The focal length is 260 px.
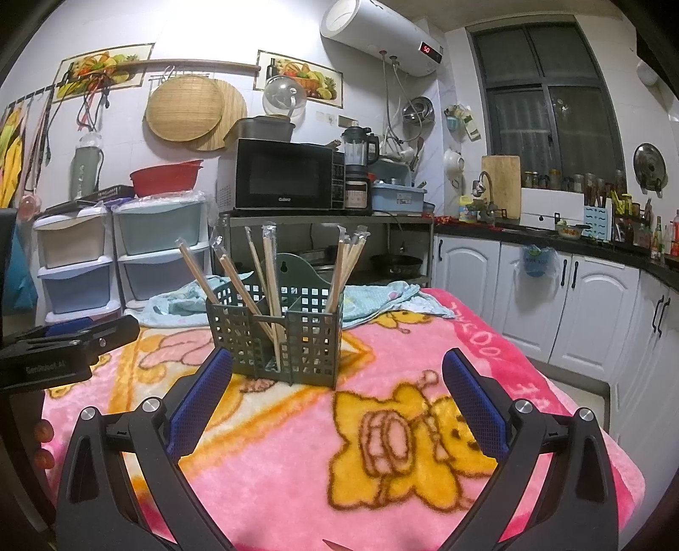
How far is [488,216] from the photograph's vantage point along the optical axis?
5.017 feet

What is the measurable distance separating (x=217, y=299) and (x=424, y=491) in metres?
0.323

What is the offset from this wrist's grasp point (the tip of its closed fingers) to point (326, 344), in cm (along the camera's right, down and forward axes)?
(-1.4, 4.2, 17.5)

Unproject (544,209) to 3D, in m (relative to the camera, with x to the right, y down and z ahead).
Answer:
(1.400, -0.469, 1.299)

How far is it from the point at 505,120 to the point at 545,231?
3.428 ft

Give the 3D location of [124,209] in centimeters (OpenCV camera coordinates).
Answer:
(-66.1, -21.6, 58.7)

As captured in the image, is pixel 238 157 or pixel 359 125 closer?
pixel 238 157

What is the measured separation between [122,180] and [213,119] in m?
0.500

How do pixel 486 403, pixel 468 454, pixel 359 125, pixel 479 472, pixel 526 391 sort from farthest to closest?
pixel 359 125
pixel 526 391
pixel 468 454
pixel 479 472
pixel 486 403

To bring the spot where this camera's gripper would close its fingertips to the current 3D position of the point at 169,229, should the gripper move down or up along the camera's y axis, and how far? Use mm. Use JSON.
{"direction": "up", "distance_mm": 195}

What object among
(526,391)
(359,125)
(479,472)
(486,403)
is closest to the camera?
(486,403)

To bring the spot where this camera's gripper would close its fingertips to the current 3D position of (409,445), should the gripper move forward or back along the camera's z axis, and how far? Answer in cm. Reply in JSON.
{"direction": "forward", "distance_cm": 8.6}

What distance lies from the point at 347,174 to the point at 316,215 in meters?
0.270

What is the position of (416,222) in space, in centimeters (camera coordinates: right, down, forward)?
(43.7, -31.0, 137.0)

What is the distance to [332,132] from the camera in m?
1.369

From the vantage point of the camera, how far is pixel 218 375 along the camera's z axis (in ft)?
0.312

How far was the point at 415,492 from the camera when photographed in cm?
15.8

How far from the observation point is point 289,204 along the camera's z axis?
0.920 m

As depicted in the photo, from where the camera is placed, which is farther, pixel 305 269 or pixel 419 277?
pixel 419 277

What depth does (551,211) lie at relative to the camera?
49.62 inches

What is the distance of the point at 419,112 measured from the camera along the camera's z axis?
4.936 ft

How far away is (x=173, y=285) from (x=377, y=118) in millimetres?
1600

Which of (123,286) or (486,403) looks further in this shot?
(123,286)

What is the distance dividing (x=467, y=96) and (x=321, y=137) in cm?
134.5

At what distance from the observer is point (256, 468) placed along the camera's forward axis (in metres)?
0.184

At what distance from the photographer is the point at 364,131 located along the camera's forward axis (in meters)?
1.088

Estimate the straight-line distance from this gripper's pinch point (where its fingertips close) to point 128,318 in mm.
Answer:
143
